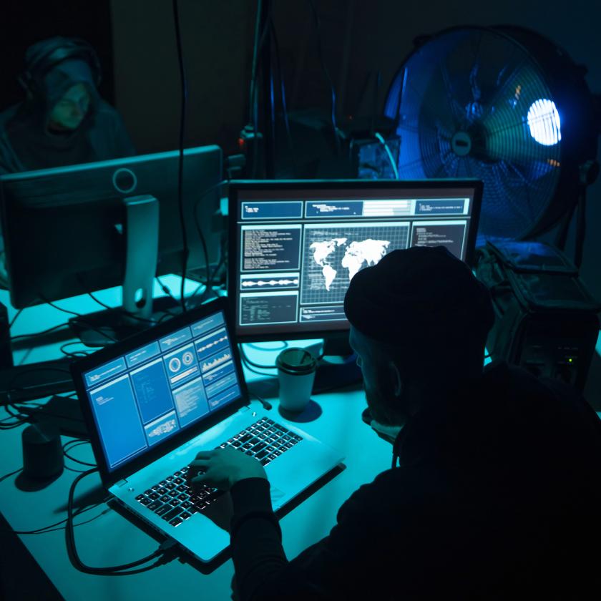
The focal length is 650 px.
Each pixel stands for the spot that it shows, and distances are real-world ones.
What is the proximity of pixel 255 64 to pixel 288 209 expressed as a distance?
38 cm

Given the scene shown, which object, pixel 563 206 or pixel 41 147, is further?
pixel 41 147

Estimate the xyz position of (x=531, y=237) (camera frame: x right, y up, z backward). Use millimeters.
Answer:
(625, 169, -1752)

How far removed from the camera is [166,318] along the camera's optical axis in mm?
1804

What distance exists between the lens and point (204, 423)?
133cm

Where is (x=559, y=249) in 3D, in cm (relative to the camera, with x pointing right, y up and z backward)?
(71, 14, -178)

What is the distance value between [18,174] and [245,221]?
1.70ft

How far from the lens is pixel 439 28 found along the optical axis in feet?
10.1

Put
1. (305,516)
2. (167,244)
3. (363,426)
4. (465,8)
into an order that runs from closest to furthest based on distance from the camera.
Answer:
(305,516) < (363,426) < (167,244) < (465,8)

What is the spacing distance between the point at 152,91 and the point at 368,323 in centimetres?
311

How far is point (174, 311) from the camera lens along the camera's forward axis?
183 cm

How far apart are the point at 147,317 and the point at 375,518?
3.70ft

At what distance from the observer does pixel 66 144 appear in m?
3.06

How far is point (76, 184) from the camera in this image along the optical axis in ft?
4.96

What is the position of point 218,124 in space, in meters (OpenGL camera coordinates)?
(-0.51, 1.09, -4.01)

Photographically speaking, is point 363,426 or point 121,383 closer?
point 121,383

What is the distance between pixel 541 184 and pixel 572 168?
96 millimetres

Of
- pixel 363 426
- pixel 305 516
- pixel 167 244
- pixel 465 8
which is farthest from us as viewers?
pixel 465 8

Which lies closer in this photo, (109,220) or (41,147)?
(109,220)

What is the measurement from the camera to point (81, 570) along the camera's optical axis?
3.38ft

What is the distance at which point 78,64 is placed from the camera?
2.86m

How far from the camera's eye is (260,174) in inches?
74.4

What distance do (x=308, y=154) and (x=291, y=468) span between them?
1.03 meters
